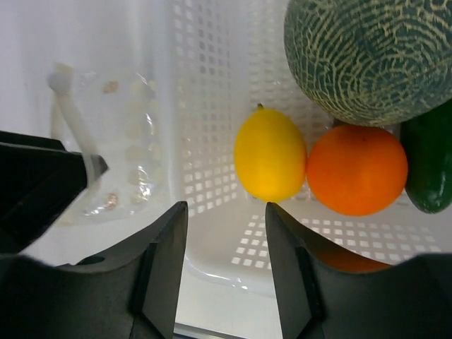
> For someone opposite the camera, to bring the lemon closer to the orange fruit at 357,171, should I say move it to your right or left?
left
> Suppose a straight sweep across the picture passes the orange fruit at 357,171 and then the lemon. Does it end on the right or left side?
left
